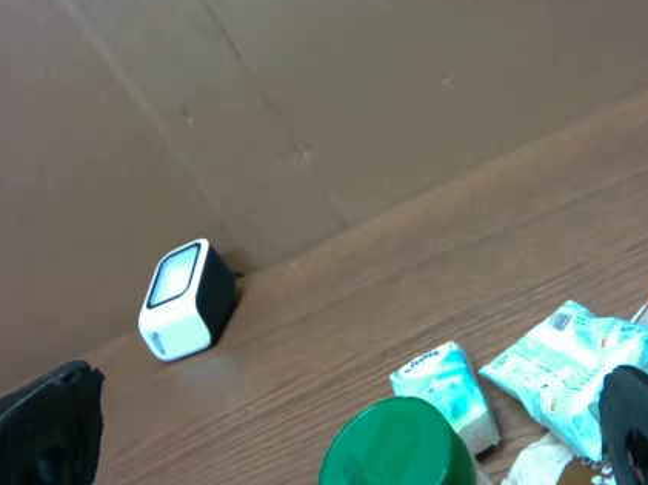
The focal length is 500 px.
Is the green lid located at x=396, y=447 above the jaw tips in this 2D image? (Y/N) N
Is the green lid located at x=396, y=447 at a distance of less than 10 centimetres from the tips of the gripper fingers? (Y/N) N
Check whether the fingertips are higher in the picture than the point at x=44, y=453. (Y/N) Y
